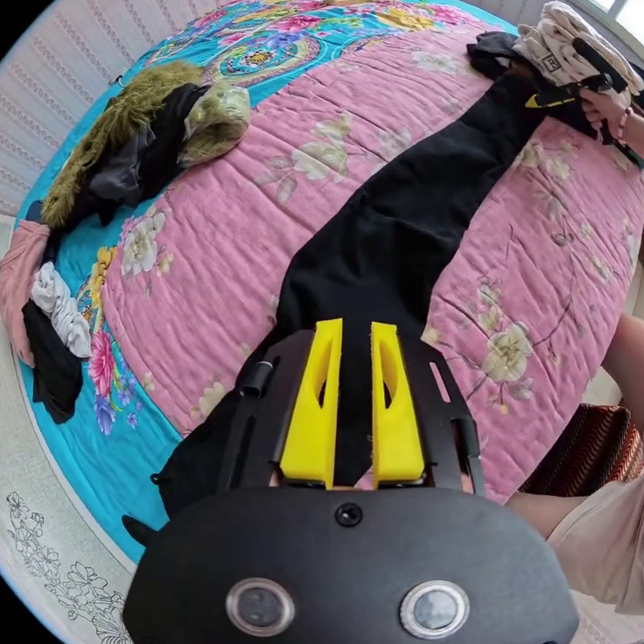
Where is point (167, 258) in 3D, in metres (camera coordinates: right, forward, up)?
(-0.249, 0.348, 0.099)

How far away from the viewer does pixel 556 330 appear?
0.257 metres

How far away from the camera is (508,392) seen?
0.859 feet

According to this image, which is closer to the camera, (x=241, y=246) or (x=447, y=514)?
(x=447, y=514)

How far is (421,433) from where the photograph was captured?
0.221 feet

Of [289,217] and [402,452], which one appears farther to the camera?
[289,217]

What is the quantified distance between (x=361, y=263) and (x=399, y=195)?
0.116 m

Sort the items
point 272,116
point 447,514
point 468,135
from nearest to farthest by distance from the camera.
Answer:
point 447,514 → point 468,135 → point 272,116

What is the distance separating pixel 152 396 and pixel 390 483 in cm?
41.1

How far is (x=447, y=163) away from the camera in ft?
0.955

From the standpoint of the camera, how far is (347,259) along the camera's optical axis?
30.8cm

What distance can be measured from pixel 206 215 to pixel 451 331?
39.0cm

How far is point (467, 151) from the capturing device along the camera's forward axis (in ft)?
0.933

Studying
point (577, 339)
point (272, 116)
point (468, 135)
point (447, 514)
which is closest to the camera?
point (447, 514)

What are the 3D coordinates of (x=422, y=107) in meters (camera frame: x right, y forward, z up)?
(0.165, 0.315, 0.390)

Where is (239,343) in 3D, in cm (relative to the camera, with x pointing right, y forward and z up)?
(-10.9, 31.6, -2.8)

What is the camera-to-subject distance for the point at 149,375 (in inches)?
13.39

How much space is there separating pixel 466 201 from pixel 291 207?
0.834ft

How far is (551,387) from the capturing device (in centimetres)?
25.3

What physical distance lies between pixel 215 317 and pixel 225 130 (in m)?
0.307

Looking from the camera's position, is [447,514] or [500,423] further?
[500,423]

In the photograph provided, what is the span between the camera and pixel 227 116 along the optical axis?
29.4 cm

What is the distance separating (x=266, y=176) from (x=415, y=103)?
0.302 metres
